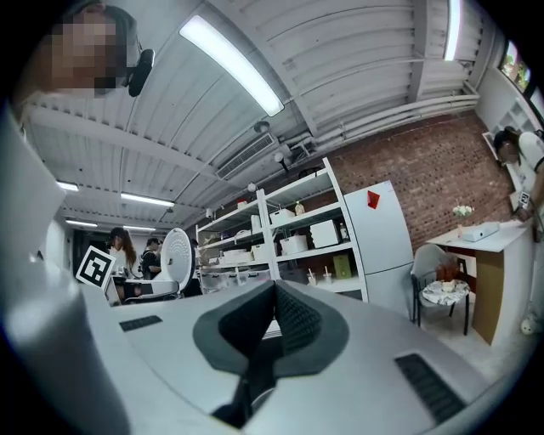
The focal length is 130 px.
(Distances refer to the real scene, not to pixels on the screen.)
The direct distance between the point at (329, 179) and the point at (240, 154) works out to 137 centimeters.
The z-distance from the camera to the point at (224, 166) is 205 centimeters.
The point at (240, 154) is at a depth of 186 centimeters.
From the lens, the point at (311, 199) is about 201 centimeters away.
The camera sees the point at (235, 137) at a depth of 152 centimeters.
